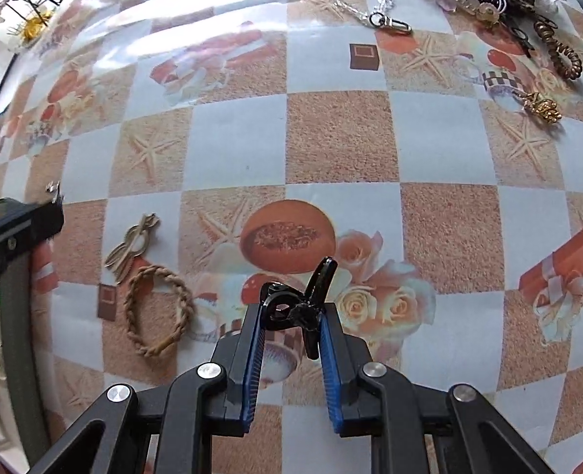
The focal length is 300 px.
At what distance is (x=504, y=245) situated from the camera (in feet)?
0.489

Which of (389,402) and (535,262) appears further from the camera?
(535,262)

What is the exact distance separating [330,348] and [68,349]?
21.9cm

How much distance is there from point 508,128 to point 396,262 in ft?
0.417

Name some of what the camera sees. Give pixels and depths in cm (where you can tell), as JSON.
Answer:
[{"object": "silver chain", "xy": [366, 2]}, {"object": "gold hair clip", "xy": [133, 242], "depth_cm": 18.2}, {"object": "spiral tie", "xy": [560, 48]}, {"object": "braided tan hair tie", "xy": [156, 311]}]

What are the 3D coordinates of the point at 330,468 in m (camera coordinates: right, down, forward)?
(0.024, 0.141, 0.144)

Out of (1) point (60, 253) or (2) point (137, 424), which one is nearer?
(2) point (137, 424)

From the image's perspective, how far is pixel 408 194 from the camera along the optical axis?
16.2 cm

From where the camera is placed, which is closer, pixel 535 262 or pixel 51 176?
pixel 535 262

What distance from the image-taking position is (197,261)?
17.4 centimetres

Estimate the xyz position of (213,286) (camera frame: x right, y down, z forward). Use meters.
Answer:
(-0.045, 0.029, 0.170)

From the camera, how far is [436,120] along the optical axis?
0.543ft

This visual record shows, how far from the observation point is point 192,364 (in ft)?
0.541

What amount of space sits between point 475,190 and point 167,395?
183 mm

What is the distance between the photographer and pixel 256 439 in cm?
15.3

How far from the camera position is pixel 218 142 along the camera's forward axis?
183 millimetres

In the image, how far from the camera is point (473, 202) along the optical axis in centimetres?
15.6

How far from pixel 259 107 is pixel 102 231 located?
0.141 m
